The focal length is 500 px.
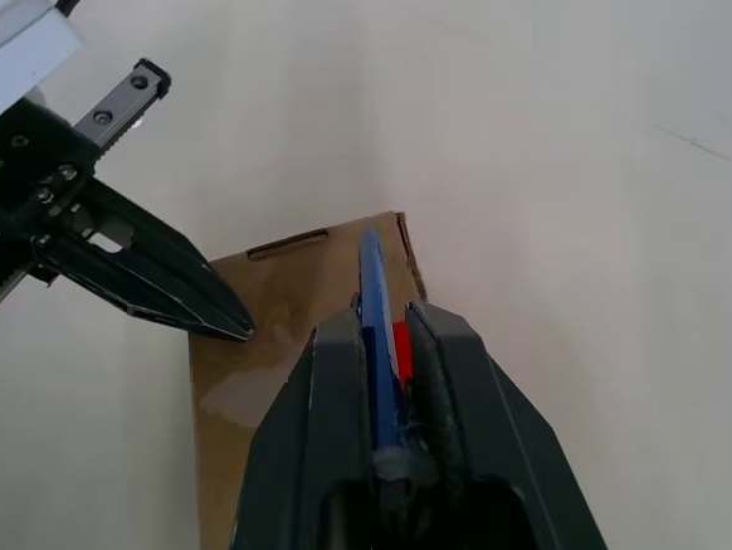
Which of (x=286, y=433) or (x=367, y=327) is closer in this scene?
(x=286, y=433)

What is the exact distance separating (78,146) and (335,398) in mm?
127

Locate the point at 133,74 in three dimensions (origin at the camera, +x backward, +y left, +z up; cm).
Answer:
(-16.1, 7.6, 6.5)

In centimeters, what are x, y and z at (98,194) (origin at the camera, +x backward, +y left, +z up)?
(-15.7, 8.5, 2.6)

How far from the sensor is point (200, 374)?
170 millimetres

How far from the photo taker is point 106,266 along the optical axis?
15.1 centimetres

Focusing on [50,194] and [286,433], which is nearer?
[286,433]

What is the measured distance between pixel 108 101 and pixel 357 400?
142 millimetres

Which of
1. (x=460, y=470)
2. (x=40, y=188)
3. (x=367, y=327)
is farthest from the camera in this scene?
(x=40, y=188)

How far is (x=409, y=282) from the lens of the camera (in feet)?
0.554

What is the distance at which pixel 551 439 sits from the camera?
0.064m

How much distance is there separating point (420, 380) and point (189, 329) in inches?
4.41

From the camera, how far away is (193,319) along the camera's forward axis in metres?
0.160

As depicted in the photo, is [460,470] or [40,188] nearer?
[460,470]

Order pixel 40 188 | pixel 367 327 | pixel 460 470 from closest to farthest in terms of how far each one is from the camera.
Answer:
pixel 460 470 < pixel 367 327 < pixel 40 188

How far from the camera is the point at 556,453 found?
2.45 inches

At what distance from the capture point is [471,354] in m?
0.072

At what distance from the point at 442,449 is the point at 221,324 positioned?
11.6cm

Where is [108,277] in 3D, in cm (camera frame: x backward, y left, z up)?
(-15.0, 7.9, -0.1)

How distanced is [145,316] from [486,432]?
132 mm

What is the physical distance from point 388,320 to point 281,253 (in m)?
0.097

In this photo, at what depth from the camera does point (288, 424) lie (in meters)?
0.064

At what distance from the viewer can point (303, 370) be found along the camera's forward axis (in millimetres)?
72
